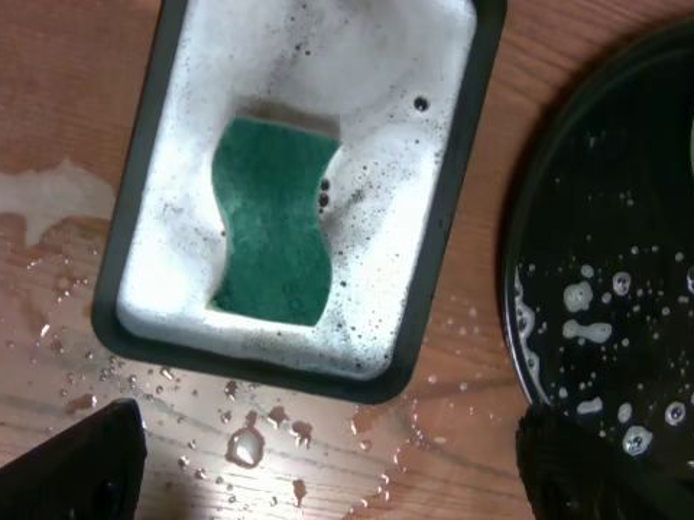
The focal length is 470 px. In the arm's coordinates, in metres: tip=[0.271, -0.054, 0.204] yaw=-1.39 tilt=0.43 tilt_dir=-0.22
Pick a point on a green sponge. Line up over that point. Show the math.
Green sponge: pixel (273, 217)
Spot straight below the gripper: (274, 299)
Offset right in the image ≈ -0.001 m
Offset up in the image ≈ 0.047 m
Image right, in the arm's axes = (cos(yaw), sin(yaw)) = (cos(-1.39), sin(-1.39)) = (0.180, -0.984)
Image up, in the arm's axes = (-sin(yaw), cos(yaw)) = (0.984, 0.180)
Move = offset right × image right + offset up × image up = -0.001 × (0.180, -0.984) + 0.047 × (0.984, 0.180) = (0.046, 0.009) m
New position = tip + move = (0.271, -0.054) + (0.046, 0.009) = (0.317, -0.045) m
Distance to move = √(0.046² + 0.009²) = 0.047 m
Lined up before moving (within 0.02 m)? 0.047 ≥ 0.02, so no
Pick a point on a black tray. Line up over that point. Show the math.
Black tray: pixel (618, 332)
Spot straight below the gripper: (274, 299)
Offset right in the image ≈ 0.249 m
Offset up in the image ≈ -0.031 m
Image right, in the arm's axes = (cos(yaw), sin(yaw)) = (cos(-1.39), sin(-1.39)) = (0.180, -0.984)
Image up, in the arm's axes = (-sin(yaw), cos(yaw)) = (0.984, 0.180)
Move = offset right × image right + offset up × image up = 0.249 × (0.180, -0.984) + (-0.031) × (0.984, 0.180) = (0.014, -0.251) m
New position = tip + move = (0.271, -0.054) + (0.014, -0.251) = (0.285, -0.305) m
Distance to move = √(0.014² + (-0.251)²) = 0.251 m
Lined up before moving (within 0.02 m)? 0.251 ≥ 0.02, so no
